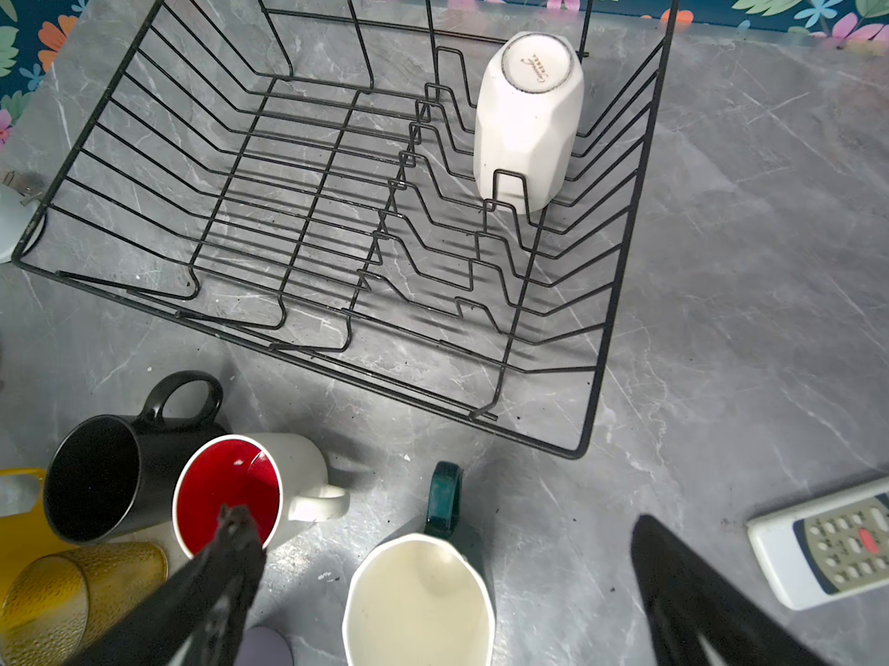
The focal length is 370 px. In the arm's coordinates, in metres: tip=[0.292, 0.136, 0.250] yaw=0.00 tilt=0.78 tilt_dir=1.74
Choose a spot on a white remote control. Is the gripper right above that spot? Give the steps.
White remote control: at (864, 537)
Spot straight below the gripper: (484, 470)
Error right in the image ≈ 0.260 m
Error up in the image ≈ -0.041 m
Image right, in the arm's axes = (cos(yaw), sin(yaw)) = (cos(0.00), sin(0.00)) = (1.000, 0.000)
Image up, in the arm's axes = (-sin(yaw), cos(yaw)) = (0.000, 1.000)
Move = error right × image right + error up × image up = 0.260 × (1.000, 0.000) + (-0.041) × (0.000, 1.000) = (0.260, -0.041) m
New position = tip + move = (0.292, 0.136) + (0.260, -0.041) = (0.552, 0.095) m
Distance to move = √(0.260² + (-0.041)²) = 0.263 m
Lined up (within 0.02 m)? 0.263 ≥ 0.02, so no
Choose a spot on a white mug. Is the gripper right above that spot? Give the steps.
White mug: at (530, 98)
Spot straight below the gripper: (484, 470)
Error right in the image ≈ 0.045 m
Error up in the image ≈ 0.216 m
Image right, in the arm's axes = (cos(yaw), sin(yaw)) = (cos(0.00), sin(0.00)) = (1.000, 0.000)
Image up, in the arm's axes = (-sin(yaw), cos(yaw)) = (0.000, 1.000)
Move = error right × image right + error up × image up = 0.045 × (1.000, 0.000) + 0.216 × (0.000, 1.000) = (0.045, 0.216) m
New position = tip + move = (0.292, 0.136) + (0.045, 0.216) = (0.337, 0.352) m
Distance to move = √(0.045² + 0.216²) = 0.221 m
Lined up (within 0.02 m)? 0.221 ≥ 0.02, so no
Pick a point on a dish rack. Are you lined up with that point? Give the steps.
Dish rack: at (264, 204)
Spot straight below the gripper: (484, 470)
Error right in the image ≈ -0.233 m
Error up in the image ≈ 0.261 m
Image right, in the arm's axes = (cos(yaw), sin(yaw)) = (cos(0.00), sin(0.00)) = (1.000, 0.000)
Image up, in the arm's axes = (-sin(yaw), cos(yaw)) = (0.000, 1.000)
Move = error right × image right + error up × image up = -0.233 × (1.000, 0.000) + 0.261 × (0.000, 1.000) = (-0.233, 0.261) m
New position = tip + move = (0.292, 0.136) + (-0.233, 0.261) = (0.059, 0.397) m
Distance to move = √((-0.233)² + 0.261²) = 0.350 m
Lined up (within 0.02 m)? 0.350 ≥ 0.02, so no
